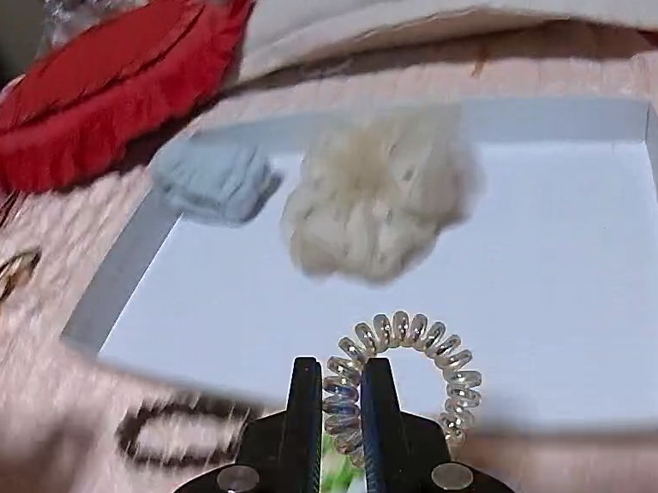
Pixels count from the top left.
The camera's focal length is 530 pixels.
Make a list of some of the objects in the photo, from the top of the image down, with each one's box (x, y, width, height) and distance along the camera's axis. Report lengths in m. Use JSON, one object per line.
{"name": "cream fluffy scrunchie", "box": [282, 109, 189, 173], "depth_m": 0.281}
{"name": "light blue folded cloth", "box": [150, 137, 131, 88], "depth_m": 0.340}
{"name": "dark beaded bracelet", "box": [117, 395, 142, 75], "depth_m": 0.262}

